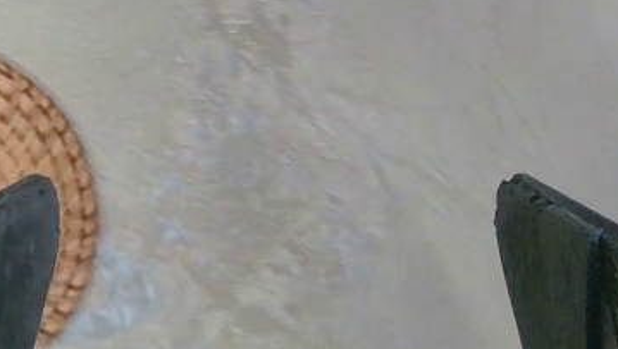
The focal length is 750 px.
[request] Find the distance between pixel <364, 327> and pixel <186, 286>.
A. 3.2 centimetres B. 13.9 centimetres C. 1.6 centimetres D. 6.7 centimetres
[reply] D.
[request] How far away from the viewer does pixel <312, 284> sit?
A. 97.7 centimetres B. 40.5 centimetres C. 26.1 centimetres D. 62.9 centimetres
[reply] C.
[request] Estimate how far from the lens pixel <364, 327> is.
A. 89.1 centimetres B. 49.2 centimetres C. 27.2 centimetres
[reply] C.
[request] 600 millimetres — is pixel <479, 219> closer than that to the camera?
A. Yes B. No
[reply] A.
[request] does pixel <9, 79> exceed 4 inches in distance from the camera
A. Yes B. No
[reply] A.
